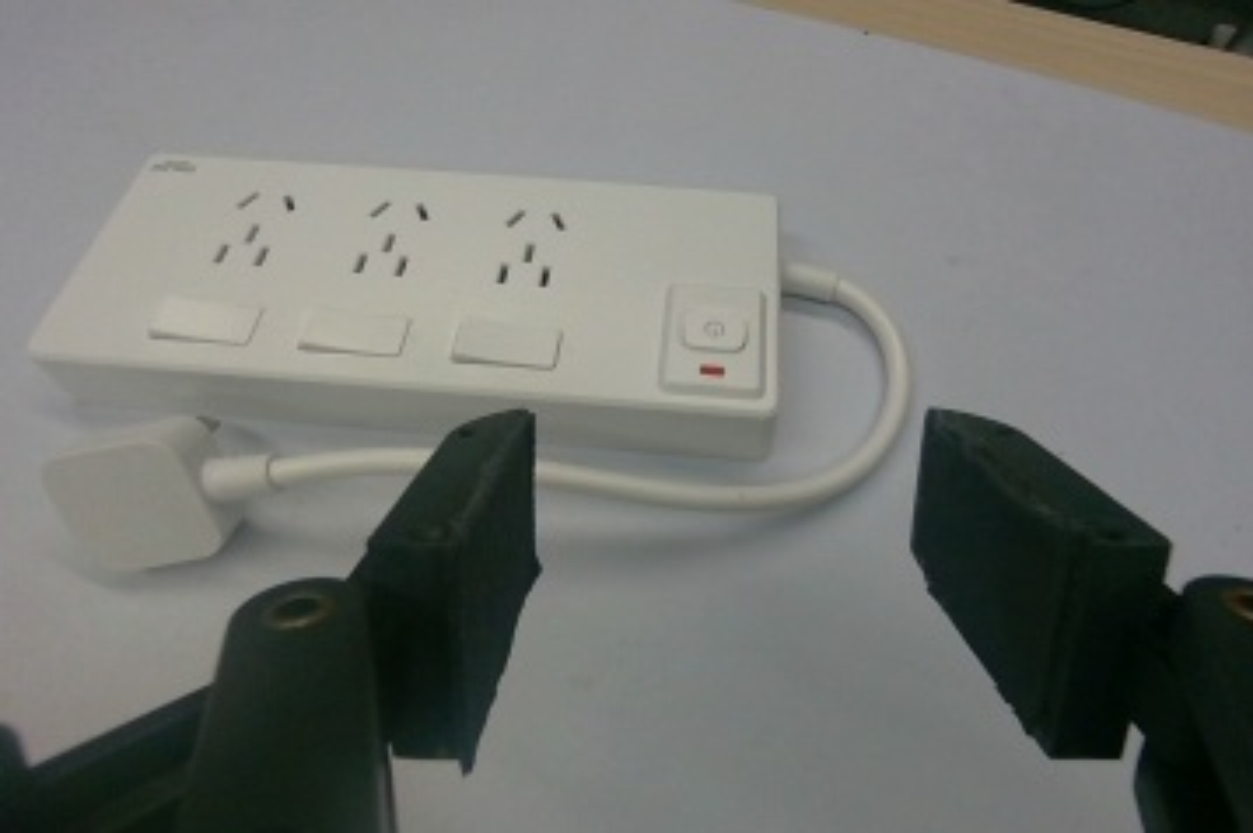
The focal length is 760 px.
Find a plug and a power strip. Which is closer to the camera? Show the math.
Plug: pixel (141, 516), depth ~ 19.0 cm
Power strip: pixel (397, 299), depth ~ 22.5 cm
Comparison: 19.0 < 22.5
Answer: plug
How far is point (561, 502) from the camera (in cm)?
21.7
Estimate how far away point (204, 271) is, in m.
0.23
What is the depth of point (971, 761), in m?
0.18
